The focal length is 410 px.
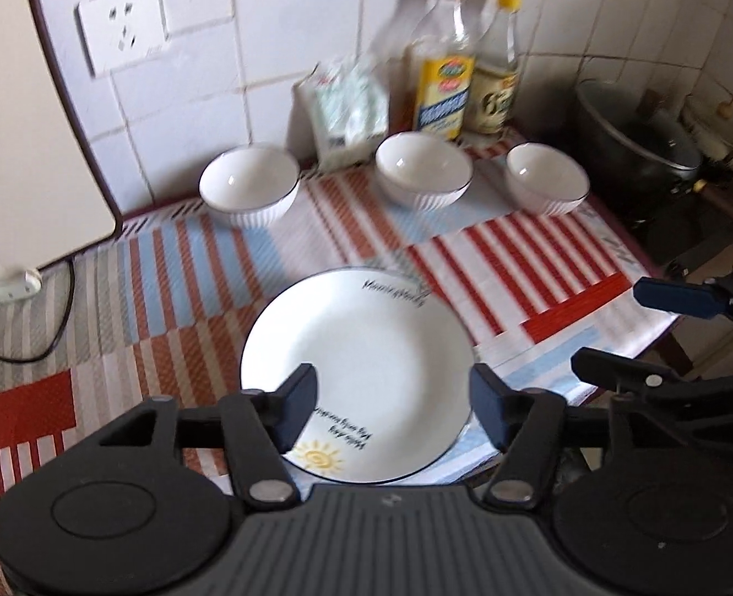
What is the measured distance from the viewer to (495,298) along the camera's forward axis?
43.7 centimetres

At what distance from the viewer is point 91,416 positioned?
0.34 metres

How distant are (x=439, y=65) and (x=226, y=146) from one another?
11.26 inches

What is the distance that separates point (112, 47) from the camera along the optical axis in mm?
298

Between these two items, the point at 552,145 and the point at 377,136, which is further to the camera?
the point at 552,145

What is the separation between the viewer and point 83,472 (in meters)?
0.06

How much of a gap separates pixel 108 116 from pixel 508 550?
0.51m

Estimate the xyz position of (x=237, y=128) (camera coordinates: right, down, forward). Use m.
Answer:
(-0.164, -0.211, 0.466)

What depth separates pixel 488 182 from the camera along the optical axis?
539 mm

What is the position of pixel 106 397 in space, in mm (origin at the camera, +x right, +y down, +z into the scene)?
(-268, 105, 352)

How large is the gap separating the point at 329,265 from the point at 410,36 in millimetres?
313

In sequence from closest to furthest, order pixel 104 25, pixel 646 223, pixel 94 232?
pixel 104 25 → pixel 94 232 → pixel 646 223

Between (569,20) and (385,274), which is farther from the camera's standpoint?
(569,20)

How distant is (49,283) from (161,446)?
1.651ft

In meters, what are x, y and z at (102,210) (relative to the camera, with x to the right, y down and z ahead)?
(-0.319, -0.100, 0.412)

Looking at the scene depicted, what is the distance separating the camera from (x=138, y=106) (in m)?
0.38

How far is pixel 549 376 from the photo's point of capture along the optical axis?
38.8cm

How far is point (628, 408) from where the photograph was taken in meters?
0.08

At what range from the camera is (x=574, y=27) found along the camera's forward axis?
51.2cm

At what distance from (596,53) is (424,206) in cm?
51.4

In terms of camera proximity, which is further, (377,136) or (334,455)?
(377,136)

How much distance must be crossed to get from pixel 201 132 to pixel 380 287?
295 millimetres

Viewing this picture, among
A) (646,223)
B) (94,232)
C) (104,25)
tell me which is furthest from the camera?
(646,223)
